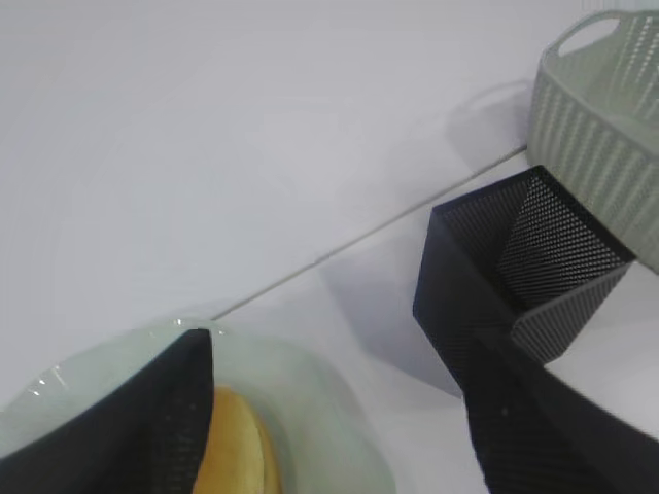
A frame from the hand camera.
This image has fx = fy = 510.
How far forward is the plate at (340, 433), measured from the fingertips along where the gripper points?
Still 0.108 metres.
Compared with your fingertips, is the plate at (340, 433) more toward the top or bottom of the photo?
The plate at (340, 433) is closer to the bottom edge than the fingertips.
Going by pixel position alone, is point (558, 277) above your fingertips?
Yes.
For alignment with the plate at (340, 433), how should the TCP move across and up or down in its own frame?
Shift 0.002 metres to the right and 0.121 metres down.
